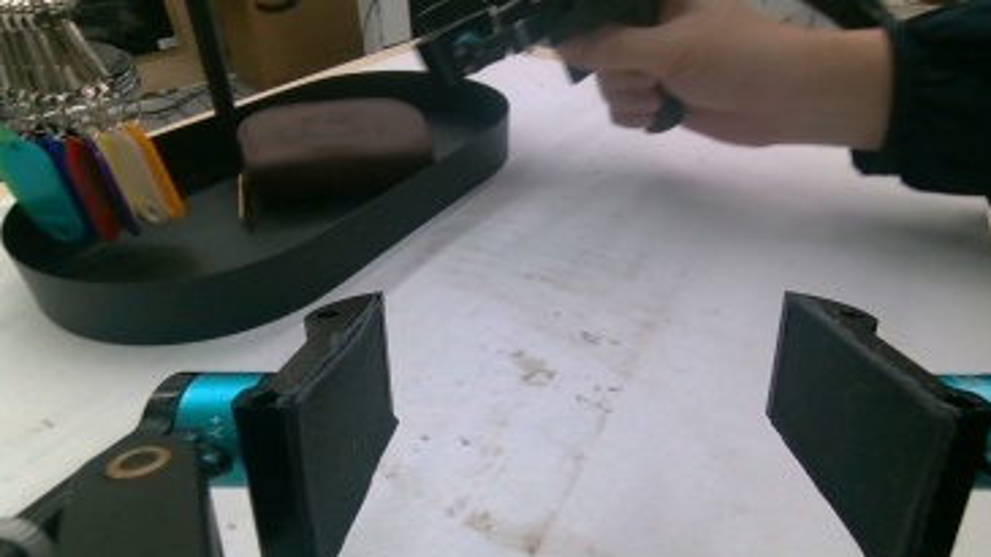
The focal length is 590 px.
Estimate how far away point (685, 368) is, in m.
0.235
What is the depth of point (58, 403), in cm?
21.2
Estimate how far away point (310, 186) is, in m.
0.327
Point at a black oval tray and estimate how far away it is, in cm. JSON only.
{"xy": [191, 281], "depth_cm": 22.4}
